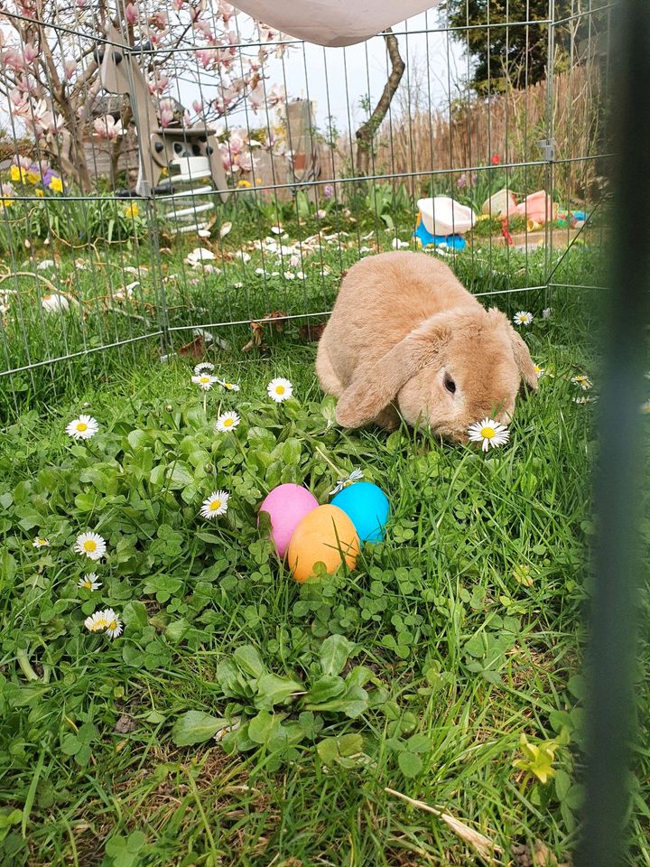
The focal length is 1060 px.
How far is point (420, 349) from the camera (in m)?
0.88
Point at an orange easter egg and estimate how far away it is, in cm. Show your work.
Pixel: (322, 542)
Endpoints: (291, 570), (348, 518)
Apparent size = √((348 - 291)² + (570 - 518)²) = 77 px
True size ≈ 5.4 cm
Depth = focal length · true size / apparent size = 1060 · 5.4 / 77 = 74.3 cm
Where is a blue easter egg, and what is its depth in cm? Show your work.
Pixel: (365, 509)
Endpoints: (350, 485), (382, 538)
Apparent size = √((382 - 350)² + (538 - 485)²) = 62 px
True size ≈ 4.6 cm
Depth = focal length · true size / apparent size = 1060 · 4.6 / 62 = 78.6 cm
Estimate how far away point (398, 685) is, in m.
0.67
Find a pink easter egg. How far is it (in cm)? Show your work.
Pixel: (287, 512)
Endpoints: (278, 553), (296, 485)
Apparent size = √((296 - 278)² + (553 - 485)²) = 70 px
True size ≈ 5.2 cm
Depth = focal length · true size / apparent size = 1060 · 5.2 / 70 = 78.7 cm
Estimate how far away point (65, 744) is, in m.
0.64
